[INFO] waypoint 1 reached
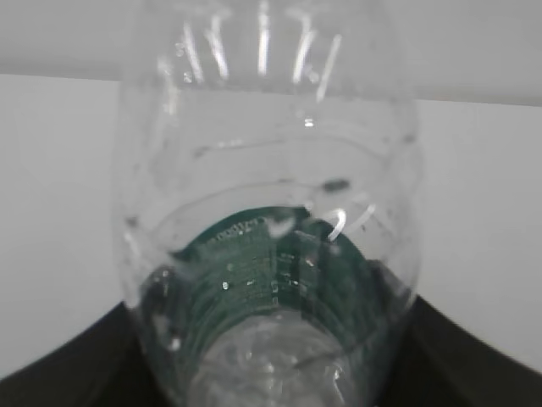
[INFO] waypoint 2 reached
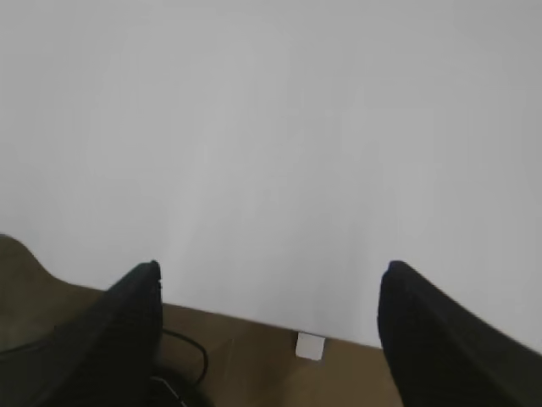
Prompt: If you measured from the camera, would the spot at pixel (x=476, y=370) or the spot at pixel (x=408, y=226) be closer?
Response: It's the spot at pixel (x=476, y=370).

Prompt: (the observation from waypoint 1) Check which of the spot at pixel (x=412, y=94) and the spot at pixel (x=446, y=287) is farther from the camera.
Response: I'd go with the spot at pixel (x=412, y=94).

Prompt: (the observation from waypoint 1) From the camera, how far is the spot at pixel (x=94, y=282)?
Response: The spot at pixel (x=94, y=282) sits about 187 millimetres away.

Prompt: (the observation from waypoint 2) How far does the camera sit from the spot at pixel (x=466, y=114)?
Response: Roughly 375 millimetres.

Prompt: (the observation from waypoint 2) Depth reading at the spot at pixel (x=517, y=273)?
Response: It's about 328 millimetres away.

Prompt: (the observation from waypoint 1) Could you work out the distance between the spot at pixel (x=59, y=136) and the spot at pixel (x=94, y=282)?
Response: I'd say 121 millimetres.

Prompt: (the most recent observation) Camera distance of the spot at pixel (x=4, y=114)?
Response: Roughly 345 millimetres.

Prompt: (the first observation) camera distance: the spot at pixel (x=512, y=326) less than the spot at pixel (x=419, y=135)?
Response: yes

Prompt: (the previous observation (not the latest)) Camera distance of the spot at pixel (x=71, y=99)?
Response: Roughly 297 millimetres.

